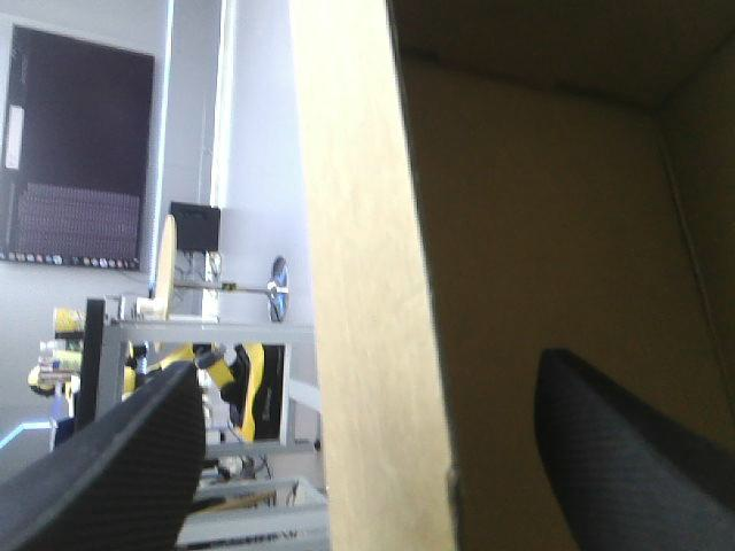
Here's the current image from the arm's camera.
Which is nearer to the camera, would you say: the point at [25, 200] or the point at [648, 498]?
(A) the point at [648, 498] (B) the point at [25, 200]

(A) the point at [648, 498]

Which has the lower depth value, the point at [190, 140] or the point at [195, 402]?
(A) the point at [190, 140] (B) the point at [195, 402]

(B) the point at [195, 402]

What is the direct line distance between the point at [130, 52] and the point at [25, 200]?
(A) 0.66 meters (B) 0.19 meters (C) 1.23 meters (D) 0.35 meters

(C) 1.23 meters

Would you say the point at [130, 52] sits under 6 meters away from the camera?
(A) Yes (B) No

(A) Yes

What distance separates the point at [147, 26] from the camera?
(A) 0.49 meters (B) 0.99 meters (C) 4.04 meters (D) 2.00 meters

(C) 4.04 meters

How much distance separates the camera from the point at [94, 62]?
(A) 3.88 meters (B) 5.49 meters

(A) 3.88 meters

